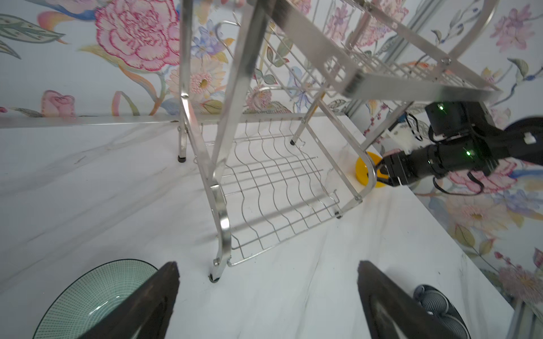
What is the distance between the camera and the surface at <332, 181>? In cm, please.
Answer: around 53.6 centimetres
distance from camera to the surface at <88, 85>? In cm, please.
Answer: around 37.6 centimetres
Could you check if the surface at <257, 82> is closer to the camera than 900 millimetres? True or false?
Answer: true
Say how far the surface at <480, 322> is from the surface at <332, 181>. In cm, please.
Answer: around 43.2 centimetres
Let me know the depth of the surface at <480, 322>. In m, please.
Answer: around 0.432 metres
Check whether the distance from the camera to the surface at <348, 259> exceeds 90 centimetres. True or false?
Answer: false
